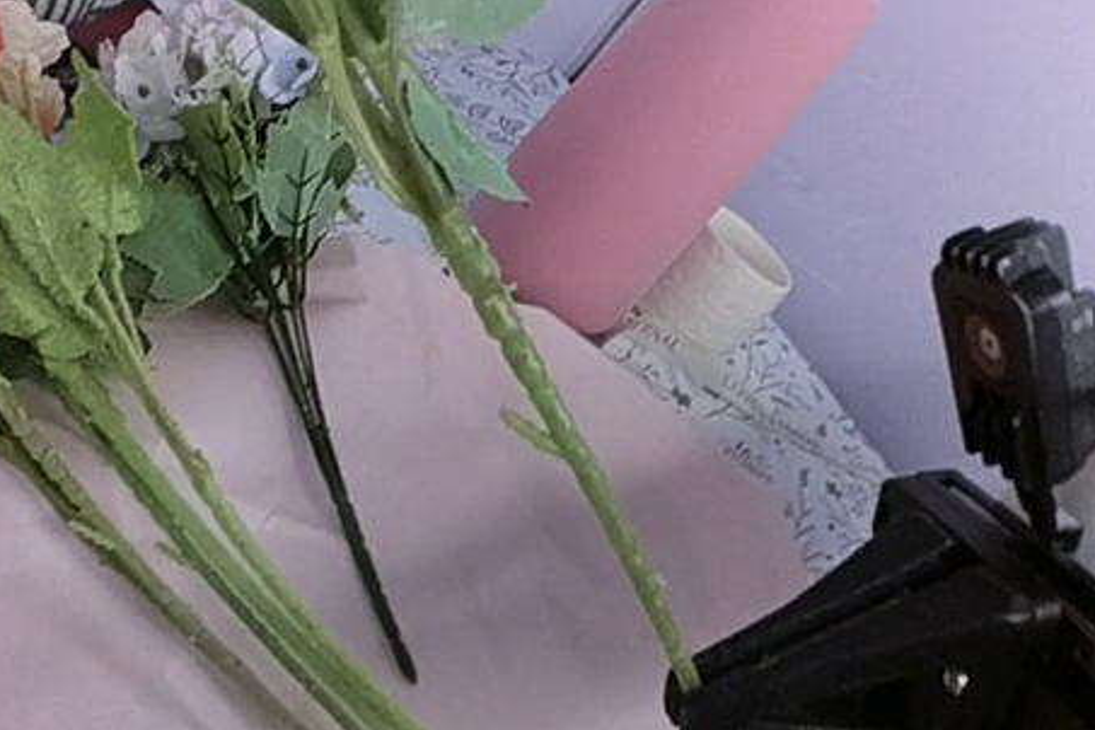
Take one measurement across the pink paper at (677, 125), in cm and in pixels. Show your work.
Real span ≈ 10.5 cm
Edge pixels: (600, 57), (741, 182)
Span in the image = √((741 − 600)² + (182 − 57)²) = 188 px
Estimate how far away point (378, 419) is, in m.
0.351
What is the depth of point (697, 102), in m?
0.409
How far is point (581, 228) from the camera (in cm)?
45.3
